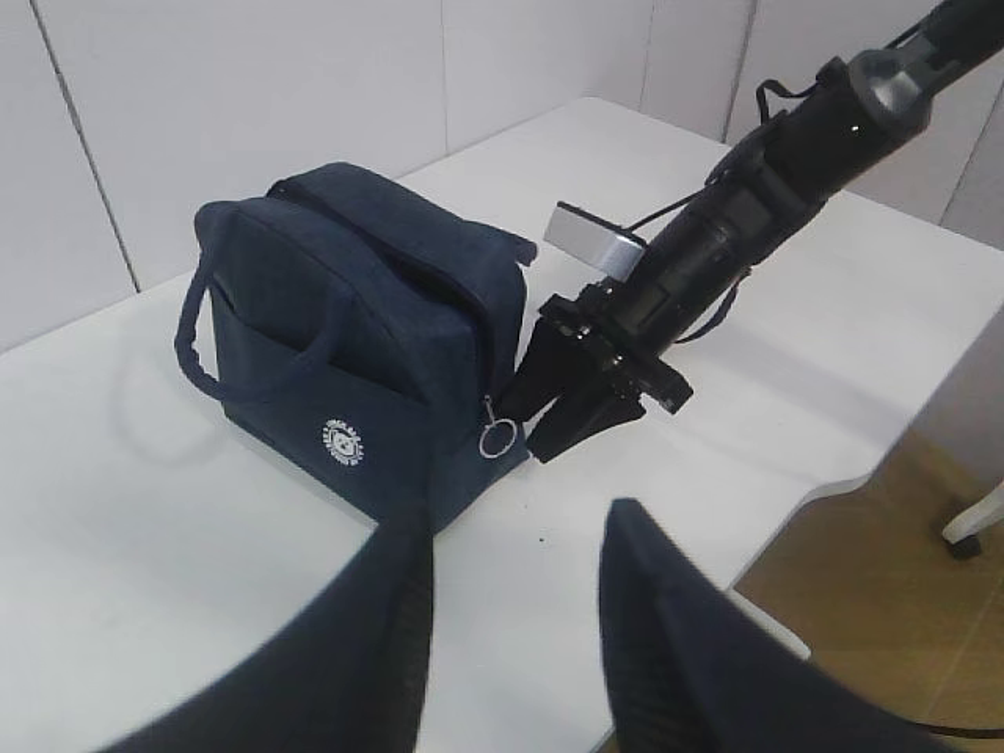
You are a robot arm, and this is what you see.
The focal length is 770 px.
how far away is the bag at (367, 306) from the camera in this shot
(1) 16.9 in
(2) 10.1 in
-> 1
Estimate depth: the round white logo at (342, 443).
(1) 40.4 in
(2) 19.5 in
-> 2
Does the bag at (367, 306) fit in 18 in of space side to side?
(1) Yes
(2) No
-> 1
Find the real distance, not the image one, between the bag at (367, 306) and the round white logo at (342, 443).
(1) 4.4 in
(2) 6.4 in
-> 1
